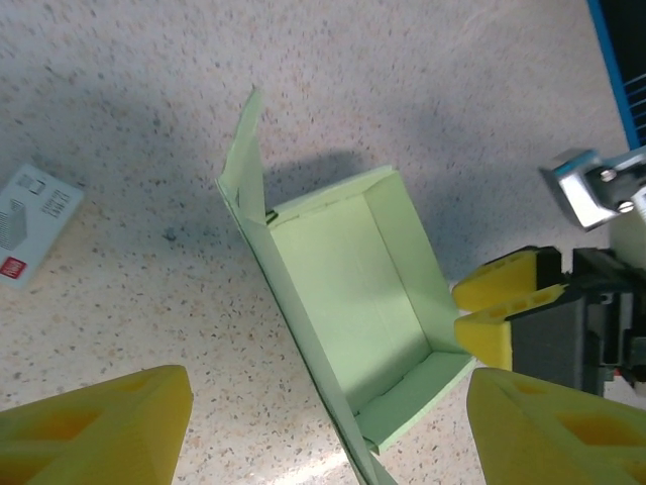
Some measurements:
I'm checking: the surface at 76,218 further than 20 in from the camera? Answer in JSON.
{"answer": false}
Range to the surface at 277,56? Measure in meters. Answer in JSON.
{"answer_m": 0.296}
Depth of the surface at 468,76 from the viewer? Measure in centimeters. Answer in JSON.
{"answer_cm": 41.0}
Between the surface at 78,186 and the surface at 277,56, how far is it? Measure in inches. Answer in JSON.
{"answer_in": 6.7}
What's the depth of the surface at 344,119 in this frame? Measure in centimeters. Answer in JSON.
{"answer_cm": 31.6}
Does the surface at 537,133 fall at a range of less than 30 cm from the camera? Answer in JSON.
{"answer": false}
